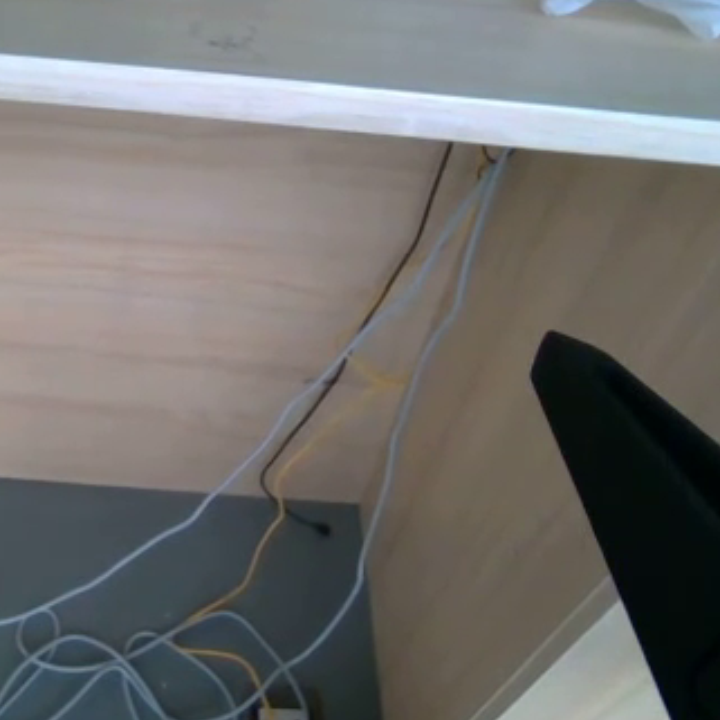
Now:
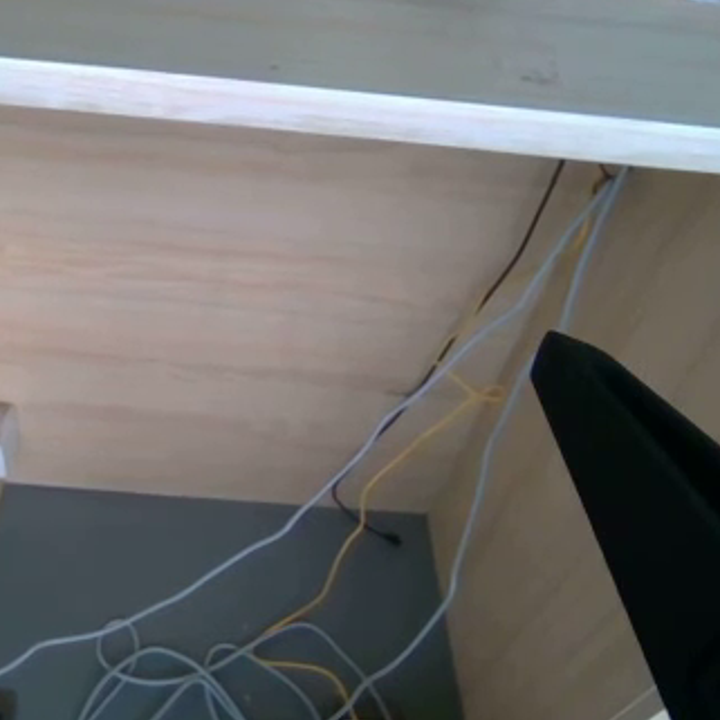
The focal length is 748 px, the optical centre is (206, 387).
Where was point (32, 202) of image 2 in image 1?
out of view
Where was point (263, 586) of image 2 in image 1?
[187, 574]
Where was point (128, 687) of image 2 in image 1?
[45, 674]
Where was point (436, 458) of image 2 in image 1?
[360, 448]
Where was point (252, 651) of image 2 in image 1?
[172, 639]
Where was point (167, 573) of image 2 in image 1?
[92, 561]
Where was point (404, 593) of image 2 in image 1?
[329, 582]
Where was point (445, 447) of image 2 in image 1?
[367, 436]
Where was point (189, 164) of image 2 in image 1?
[82, 151]
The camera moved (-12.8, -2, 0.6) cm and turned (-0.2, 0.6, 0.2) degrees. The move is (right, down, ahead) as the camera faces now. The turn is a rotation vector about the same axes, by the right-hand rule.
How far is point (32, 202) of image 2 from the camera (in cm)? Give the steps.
Match in image 1: out of view, so can't triangulate
Depth ≈ 84.1 cm
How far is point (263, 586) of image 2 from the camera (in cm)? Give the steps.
Match in image 1: (187, 574)
Lens distortion: small
With the camera's turn undone = (187, 574) rotated by (0.2, -0.6, -0.2) degrees = (180, 571)
Parallax in x = 180 - 263 = -83 px
Pixels from centre = 180 - 206 = -26 px
Depth = (focal length · move right - pixels from centre · move ahead) / parallax = (748 · (-12.8) - (-26) · 0.6) / (-83) = (-9574.4 - (-15.6)) / (-83) = -9558.8 / (-83) = 115.2 cm
